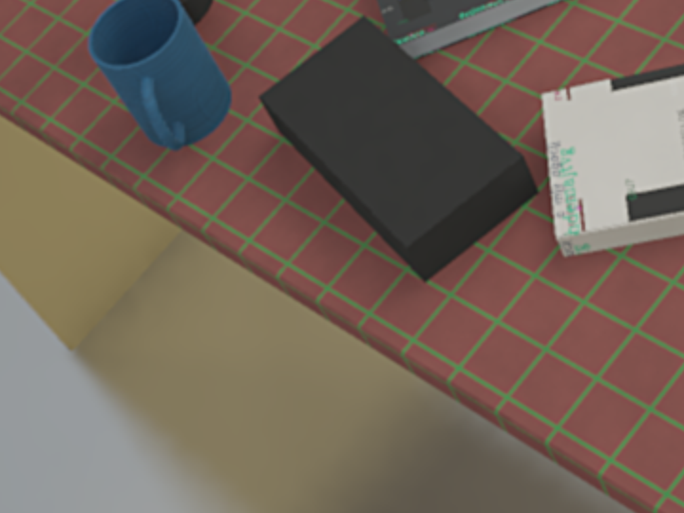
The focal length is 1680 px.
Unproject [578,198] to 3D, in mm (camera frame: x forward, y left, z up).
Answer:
(1138, -158, 39)

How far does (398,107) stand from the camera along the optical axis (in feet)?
3.956

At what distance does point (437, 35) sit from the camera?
127.5 centimetres

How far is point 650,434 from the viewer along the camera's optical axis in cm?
105.2

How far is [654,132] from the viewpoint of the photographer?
114.7cm

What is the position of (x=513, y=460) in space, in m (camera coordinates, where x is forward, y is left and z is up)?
(2.087, -0.209, -0.249)

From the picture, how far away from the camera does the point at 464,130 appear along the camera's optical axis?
117.4 centimetres

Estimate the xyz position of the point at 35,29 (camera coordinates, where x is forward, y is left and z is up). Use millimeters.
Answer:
(1459, 269, 199)

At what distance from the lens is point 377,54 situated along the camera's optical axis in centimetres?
124.2

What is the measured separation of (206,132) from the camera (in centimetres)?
131.4

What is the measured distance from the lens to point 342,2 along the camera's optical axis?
4.427 ft

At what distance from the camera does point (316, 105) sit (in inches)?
48.56
